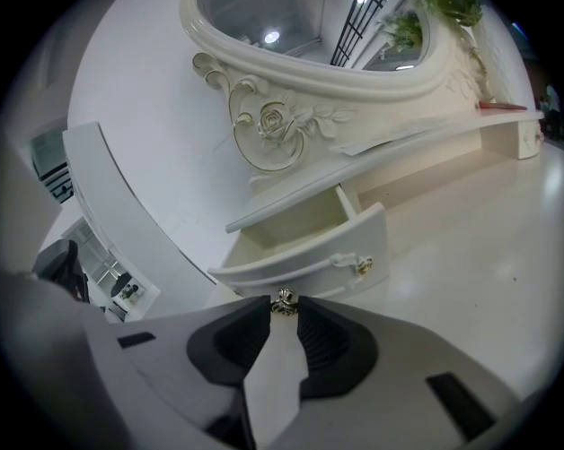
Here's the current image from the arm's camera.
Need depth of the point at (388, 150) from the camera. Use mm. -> roughly 97 millimeters
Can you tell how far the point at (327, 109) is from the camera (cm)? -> roughly 17.6 centimeters
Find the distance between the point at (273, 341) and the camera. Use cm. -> roughly 12.6 centimeters
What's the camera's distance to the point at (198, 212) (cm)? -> roughly 47.2 centimeters
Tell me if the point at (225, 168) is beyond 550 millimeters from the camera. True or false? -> false
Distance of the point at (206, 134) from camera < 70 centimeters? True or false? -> true
